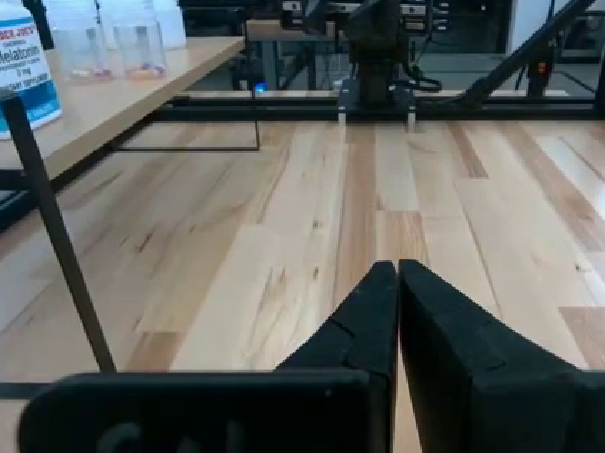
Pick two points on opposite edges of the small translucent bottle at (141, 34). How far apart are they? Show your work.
True span ≈ 3.3 cm
Edges: (116, 39), (159, 31)
Span in the image = √((159 - 116)² + (39 - 31)²) = 44 px
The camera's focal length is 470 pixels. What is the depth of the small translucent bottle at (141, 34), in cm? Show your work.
Distance from the camera = focal length · true span / span in the image = 470 · 3.3 / 44 = 35.2 cm
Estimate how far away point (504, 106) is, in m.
0.753
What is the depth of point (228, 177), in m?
0.554
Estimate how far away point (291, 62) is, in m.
2.777
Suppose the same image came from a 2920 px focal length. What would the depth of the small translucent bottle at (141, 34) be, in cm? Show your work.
Distance from the camera = focal length · true span / span in the image = 2920 · 3.3 / 44 = 219.0 cm
